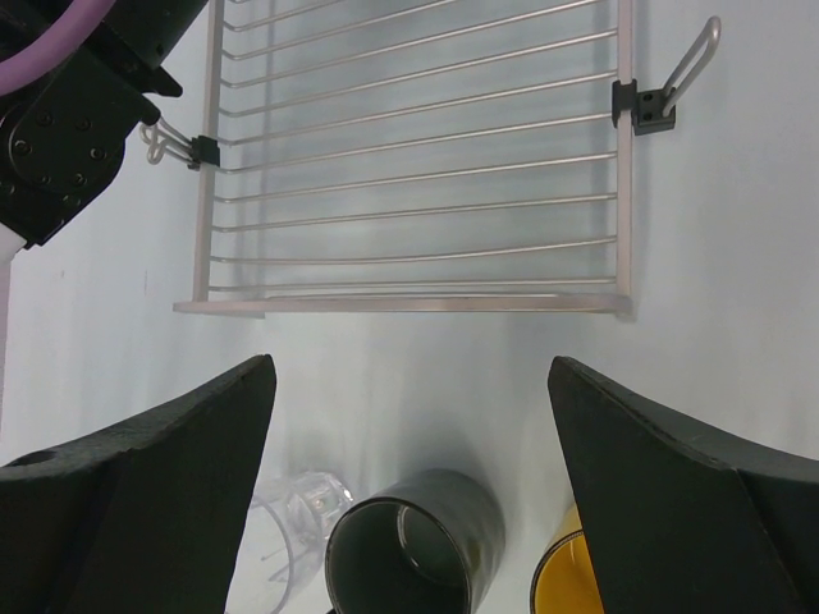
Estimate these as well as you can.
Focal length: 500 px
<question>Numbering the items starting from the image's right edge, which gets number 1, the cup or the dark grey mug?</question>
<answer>the cup</answer>
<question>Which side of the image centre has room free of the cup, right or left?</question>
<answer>left</answer>
